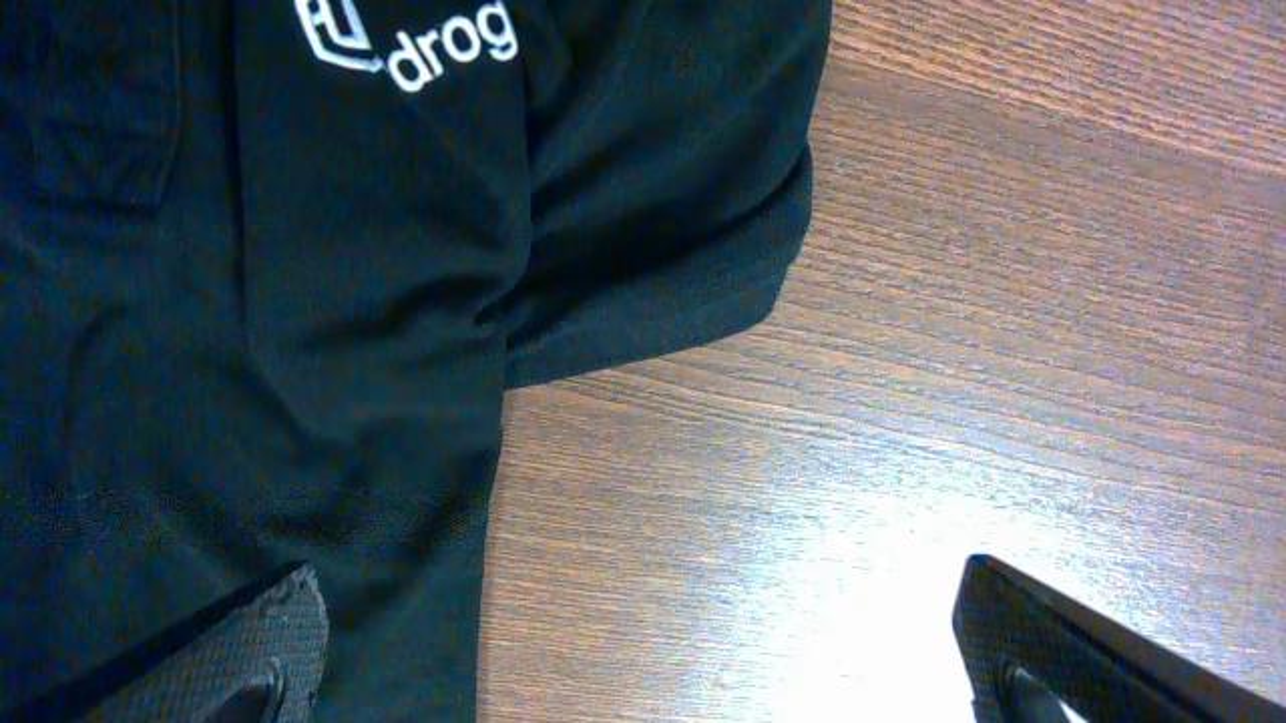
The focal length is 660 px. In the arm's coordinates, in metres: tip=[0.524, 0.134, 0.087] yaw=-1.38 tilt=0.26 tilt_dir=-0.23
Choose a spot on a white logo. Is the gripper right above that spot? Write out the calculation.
White logo: at (467, 37)
Going straight down, the gripper lands at: (605, 411)
Gap right in the picture ≈ -0.032 m
Gap up in the picture ≈ 0.092 m
Picture right, in the arm's axes = (cos(yaw), sin(yaw)) = (cos(-1.38), sin(-1.38)) = (0.190, -0.982)
Picture up, in the arm's axes = (-sin(yaw), cos(yaw)) = (0.982, 0.190)
Move = gap right · picture right + gap up · picture up = -0.032 · (0.190, -0.982) + 0.092 · (0.982, 0.190) = (0.084, 0.049) m
Target = tip + move = (0.524, 0.134) + (0.084, 0.049) = (0.608, 0.183) m
Length of the move = √(0.084² + 0.049²) = 0.097 m
Lined up (within 0.02 m)? 0.097 ≥ 0.02, so no
